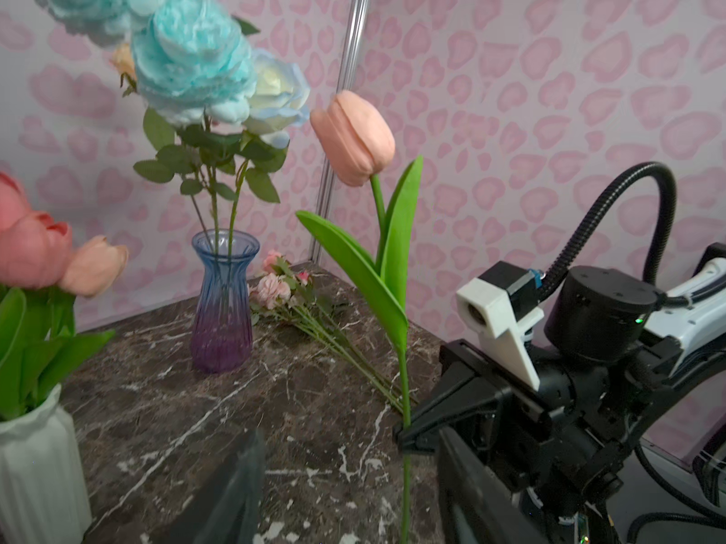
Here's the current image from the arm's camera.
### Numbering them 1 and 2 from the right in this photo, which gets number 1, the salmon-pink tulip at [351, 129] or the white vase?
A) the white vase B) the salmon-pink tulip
B) the salmon-pink tulip

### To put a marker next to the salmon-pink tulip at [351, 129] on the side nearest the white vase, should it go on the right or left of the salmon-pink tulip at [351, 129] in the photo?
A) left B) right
A) left

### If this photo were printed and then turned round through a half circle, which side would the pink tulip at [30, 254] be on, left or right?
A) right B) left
A) right

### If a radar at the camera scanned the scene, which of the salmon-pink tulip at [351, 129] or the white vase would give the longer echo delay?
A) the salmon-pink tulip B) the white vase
B) the white vase

